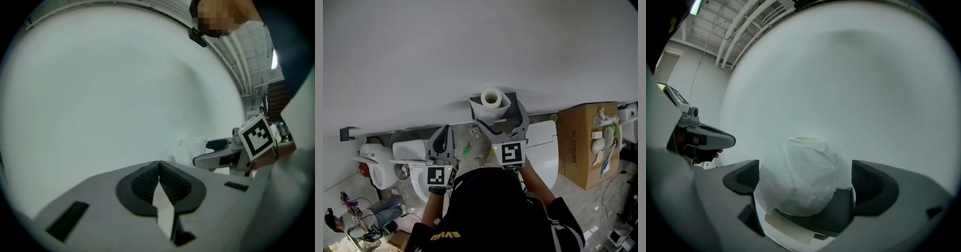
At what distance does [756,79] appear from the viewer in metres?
0.32

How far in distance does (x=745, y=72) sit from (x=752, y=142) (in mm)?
581

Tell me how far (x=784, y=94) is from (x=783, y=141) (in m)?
0.14

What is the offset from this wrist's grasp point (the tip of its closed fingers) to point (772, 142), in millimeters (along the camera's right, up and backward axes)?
(-88, 2, -109)

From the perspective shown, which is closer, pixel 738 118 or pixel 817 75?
pixel 817 75

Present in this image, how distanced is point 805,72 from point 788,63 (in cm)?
10.5

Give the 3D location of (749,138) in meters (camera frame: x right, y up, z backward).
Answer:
(-0.232, -0.059, -0.274)

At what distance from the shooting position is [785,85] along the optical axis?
215 millimetres

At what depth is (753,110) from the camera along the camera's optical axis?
281 millimetres

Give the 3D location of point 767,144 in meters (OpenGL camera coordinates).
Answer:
(-0.120, -0.063, -0.225)

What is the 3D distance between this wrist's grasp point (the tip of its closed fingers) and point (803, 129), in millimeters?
81

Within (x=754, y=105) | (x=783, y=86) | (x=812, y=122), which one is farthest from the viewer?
(x=754, y=105)

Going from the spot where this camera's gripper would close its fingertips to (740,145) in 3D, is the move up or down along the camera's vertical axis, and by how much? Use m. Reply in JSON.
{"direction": "down", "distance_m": 0.050}

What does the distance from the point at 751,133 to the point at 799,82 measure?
27.2 centimetres

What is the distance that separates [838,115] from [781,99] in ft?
0.56

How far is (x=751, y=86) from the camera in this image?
332mm

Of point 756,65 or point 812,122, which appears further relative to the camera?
point 756,65

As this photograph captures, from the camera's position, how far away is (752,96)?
30.1 centimetres

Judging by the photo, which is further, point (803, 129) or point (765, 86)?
point (765, 86)

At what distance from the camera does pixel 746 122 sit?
0.30 m

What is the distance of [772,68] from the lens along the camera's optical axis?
26.7 cm

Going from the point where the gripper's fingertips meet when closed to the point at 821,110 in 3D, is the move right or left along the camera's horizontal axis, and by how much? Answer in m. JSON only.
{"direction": "right", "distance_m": 0.046}

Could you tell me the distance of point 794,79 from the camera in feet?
0.66

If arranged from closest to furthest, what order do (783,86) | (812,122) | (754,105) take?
(812,122) → (783,86) → (754,105)

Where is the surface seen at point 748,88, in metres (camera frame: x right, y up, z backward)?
(-0.314, 0.208, -0.341)

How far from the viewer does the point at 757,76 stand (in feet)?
1.03

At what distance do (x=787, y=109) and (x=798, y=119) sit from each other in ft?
0.16
